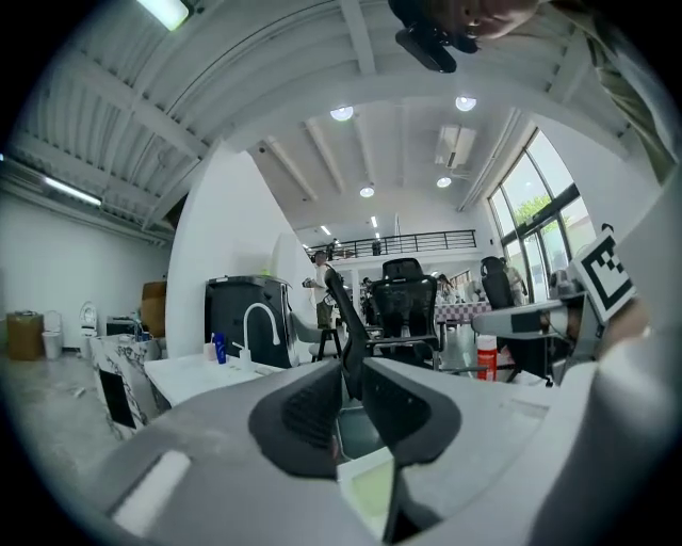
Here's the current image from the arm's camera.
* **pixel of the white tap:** x=246, y=359
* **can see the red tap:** No
